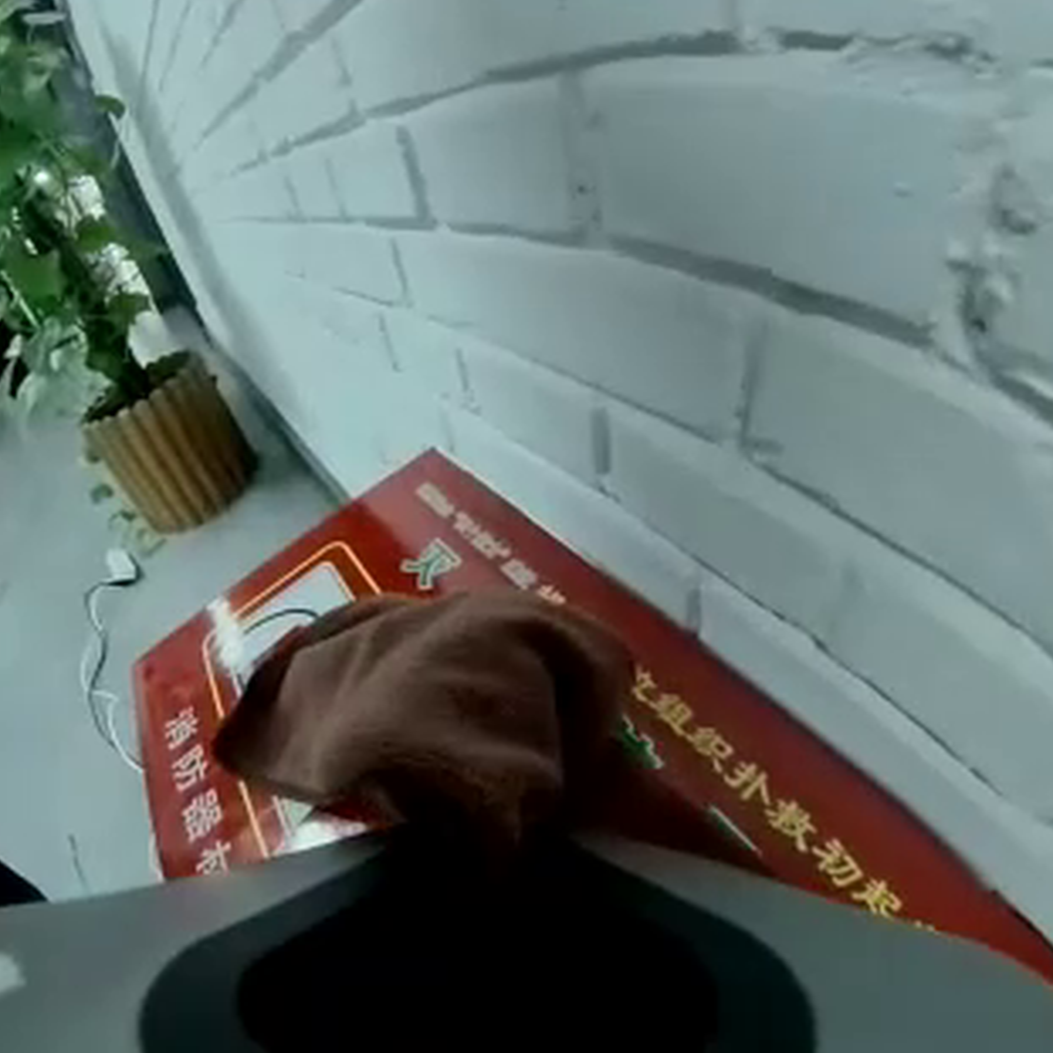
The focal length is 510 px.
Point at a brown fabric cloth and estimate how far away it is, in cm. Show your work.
Location: (468, 716)
Edges: (473, 842), (559, 606)
Apparent size = √((559 - 473)² + (842 - 606)²) = 251 px
Actual size ≈ 5.2 cm
Distance = focal length × actual size / apparent size = 510 × 5.2 / 251 = 10.6 cm
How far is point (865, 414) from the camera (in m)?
0.104
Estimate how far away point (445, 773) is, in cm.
9.5
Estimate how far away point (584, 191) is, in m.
0.126
